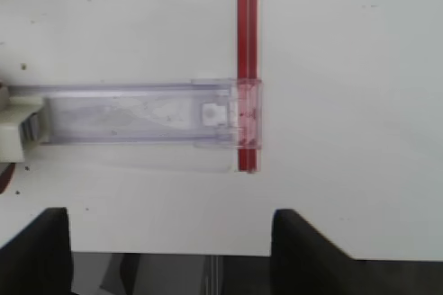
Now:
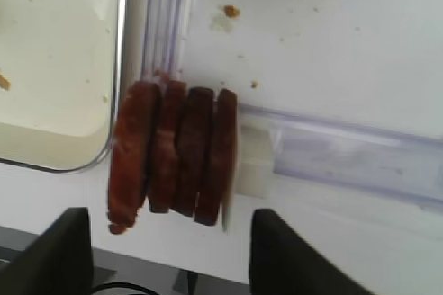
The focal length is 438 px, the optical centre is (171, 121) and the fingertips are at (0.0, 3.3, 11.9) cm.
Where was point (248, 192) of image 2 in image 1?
[1, 159]
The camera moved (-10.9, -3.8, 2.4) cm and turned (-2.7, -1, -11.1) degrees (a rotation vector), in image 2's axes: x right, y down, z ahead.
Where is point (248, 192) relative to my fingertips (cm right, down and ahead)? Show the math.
In image 1: (1, 159)
Lens distortion: small
Without the rotation = (1, 159) rotated by (2.7, 1, 11.1) degrees = (8, 106)
Parallax in x = 8 - 248 = -240 px
Pixels from centre = 8 - 171 = -163 px
Depth = (focal length * move right - pixels from centre * move ahead) / parallax = (438 * (-10.9) - (-163) * 2.4) / (-240) = (-4774.2 - (-391.2)) / (-240) = -4383 / (-240) = 18.3 cm
Right of the camera = (x - centre x) * depth / focal length = (248 - 171) * 18.3 / 438 = 3.2 cm
Down from the camera = (y - centre y) * depth / focal length = (192 - 121) * 18.3 / 438 = 3.0 cm
From the fingertips = (right, down, depth) - fingertips = (3.2, 3.0, 18.3) - (0.0, 3.3, 11.9) = (3.2, -0.3, 6.4) cm
Would the fingertips close on that exact spot? no
